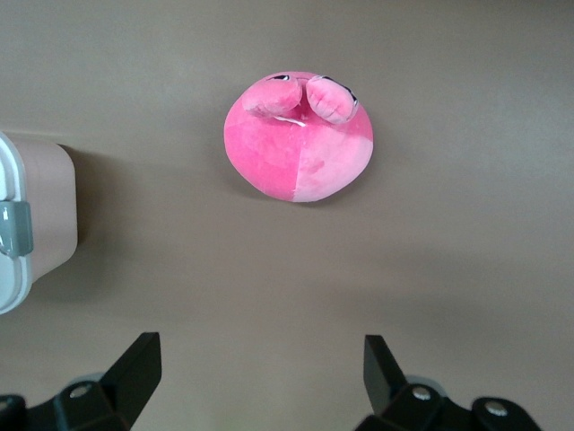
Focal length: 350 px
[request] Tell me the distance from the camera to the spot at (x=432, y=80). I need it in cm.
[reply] approximately 48.4cm
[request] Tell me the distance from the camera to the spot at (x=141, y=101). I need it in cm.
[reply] approximately 51.2cm
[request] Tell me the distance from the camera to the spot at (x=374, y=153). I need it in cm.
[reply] approximately 50.8cm
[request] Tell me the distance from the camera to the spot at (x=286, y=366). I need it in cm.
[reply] approximately 58.2cm
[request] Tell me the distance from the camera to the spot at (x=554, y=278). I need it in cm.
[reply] approximately 52.8cm
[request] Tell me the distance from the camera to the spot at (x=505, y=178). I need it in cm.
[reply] approximately 50.4cm
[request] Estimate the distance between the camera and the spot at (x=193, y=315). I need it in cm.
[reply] approximately 57.4cm
